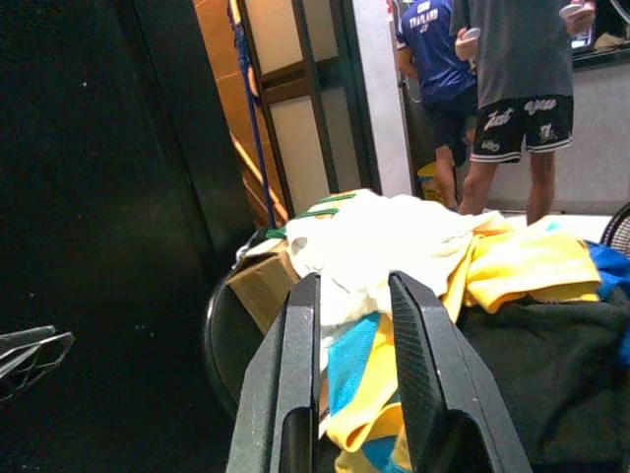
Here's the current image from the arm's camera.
Along the viewing direction, how far away is the point at x=296, y=353?
A) 0.041 meters B) 0.077 meters C) 0.021 meters

B)

What's the z-distance of the point at x=137, y=346 from the camera?
A) 2.179 meters B) 0.507 meters C) 1.340 meters D) 0.824 meters

B)

How far back from the lens is the point at x=333, y=392?
A) 0.163 meters B) 0.298 meters

B)

Q: distance between the point at x=373, y=311 and the point at x=333, y=392?
A) 0.109 meters B) 0.047 meters C) 0.071 meters

C)

Please determine how far apart the point at x=262, y=268 and the point at x=296, y=353 are.
A) 0.385 meters B) 1.607 meters C) 0.787 meters

A)

Compare the point at x=413, y=297 with the point at x=373, y=311: which one is closer to the camera?
A) the point at x=373, y=311 B) the point at x=413, y=297

B)

How long would a straight line from the point at x=137, y=346 to the point at x=342, y=264 be?
A) 0.302 meters B) 0.525 meters

A)

